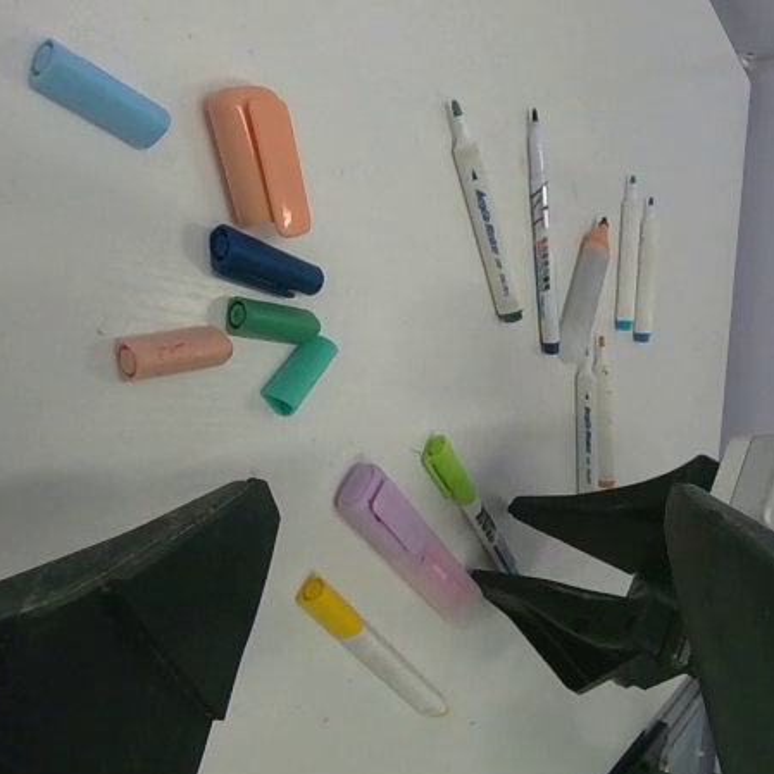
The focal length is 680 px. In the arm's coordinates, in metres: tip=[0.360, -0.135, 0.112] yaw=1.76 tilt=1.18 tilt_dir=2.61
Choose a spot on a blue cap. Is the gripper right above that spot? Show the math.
Blue cap: at (242, 259)
Going straight down, the gripper lands at: (179, 447)
Error right in the picture ≈ 0.017 m
Error up in the picture ≈ 0.057 m
Picture right, in the arm's axes = (cos(yaw), sin(yaw)) = (cos(1.76), sin(1.76)) = (-0.188, 0.982)
Picture up, in the arm's axes = (-sin(yaw), cos(yaw)) = (-0.982, -0.188)
Move = error right × picture right + error up × picture up = 0.017 × (-0.188, 0.982) + 0.057 × (-0.982, -0.188) = (-0.059, 0.006) m
New position = tip + move = (0.360, -0.135) + (-0.059, 0.006) = (0.301, -0.129) m
Length of the move = √((-0.059)² + 0.006²) = 0.059 m
Lined up (within 0.02 m)? 0.059 ≥ 0.02, so no
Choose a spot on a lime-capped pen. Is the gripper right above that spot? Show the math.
Lime-capped pen: at (440, 461)
Going straight down, the gripper lands at: (179, 447)
Error right in the picture ≈ 0.126 m
Error up in the picture ≈ -0.023 m
Picture right, in the arm's axes = (cos(yaw), sin(yaw)) = (cos(1.76), sin(1.76)) = (-0.188, 0.982)
Picture up, in the arm's axes = (-sin(yaw), cos(yaw)) = (-0.982, -0.188)
Move = error right × picture right + error up × picture up = 0.126 × (-0.188, 0.982) + (-0.023) × (-0.982, -0.188) = (-0.001, 0.128) m
New position = tip + move = (0.360, -0.135) + (-0.001, 0.128) = (0.359, -0.007) m
Length of the move = √((-0.001)² + 0.128²) = 0.128 m
Lined up (within 0.02 m)? 0.128 ≥ 0.02, so no
